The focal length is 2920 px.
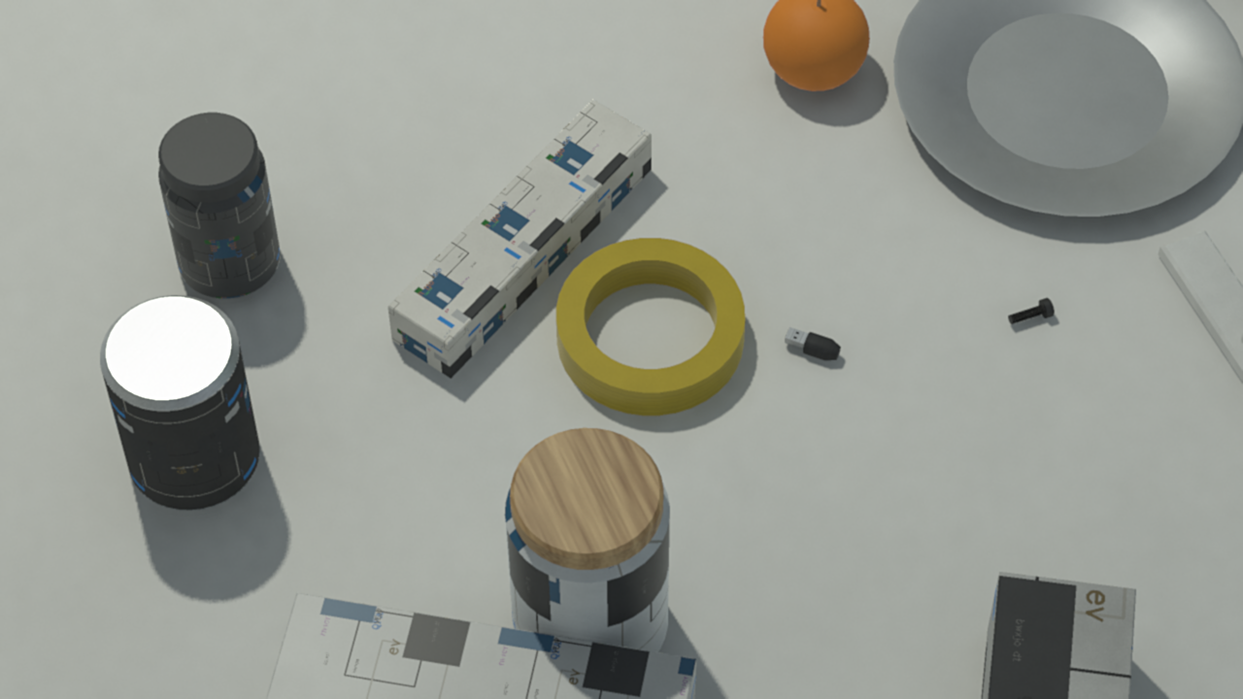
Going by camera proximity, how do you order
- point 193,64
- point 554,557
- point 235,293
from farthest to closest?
point 193,64, point 235,293, point 554,557

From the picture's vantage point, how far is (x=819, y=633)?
1575mm

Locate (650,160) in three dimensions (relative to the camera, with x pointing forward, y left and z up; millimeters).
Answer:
(1744, -17, 113)

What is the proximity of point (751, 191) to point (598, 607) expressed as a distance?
358 millimetres

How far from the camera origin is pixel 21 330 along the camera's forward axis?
169.0 centimetres

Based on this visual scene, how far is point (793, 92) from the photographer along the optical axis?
1787 mm

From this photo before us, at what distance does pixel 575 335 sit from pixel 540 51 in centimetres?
23.2

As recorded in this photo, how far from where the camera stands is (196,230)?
1.642 metres

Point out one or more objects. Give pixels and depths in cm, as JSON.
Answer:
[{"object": "plate", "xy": [1072, 98], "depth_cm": 177.8}, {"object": "box", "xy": [520, 238], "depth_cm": 168.1}]

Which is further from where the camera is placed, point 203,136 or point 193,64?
point 193,64

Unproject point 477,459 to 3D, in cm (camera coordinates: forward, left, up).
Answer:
(163.9, 8.1, -6.2)

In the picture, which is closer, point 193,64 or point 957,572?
point 957,572

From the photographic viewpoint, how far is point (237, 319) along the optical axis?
169.3cm

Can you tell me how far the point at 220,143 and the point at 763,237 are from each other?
1.068ft

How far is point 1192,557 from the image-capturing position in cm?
160.1

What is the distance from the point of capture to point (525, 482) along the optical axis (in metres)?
1.468

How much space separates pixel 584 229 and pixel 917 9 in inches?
10.31

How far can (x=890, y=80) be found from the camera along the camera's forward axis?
5.880 feet
